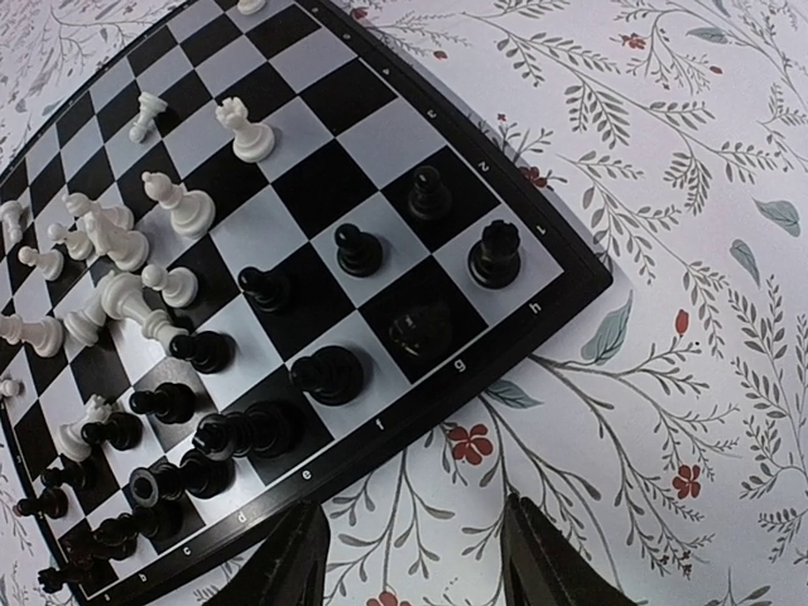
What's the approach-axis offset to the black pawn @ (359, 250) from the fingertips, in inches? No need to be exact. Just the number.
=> 3
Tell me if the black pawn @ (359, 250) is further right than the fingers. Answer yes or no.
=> no
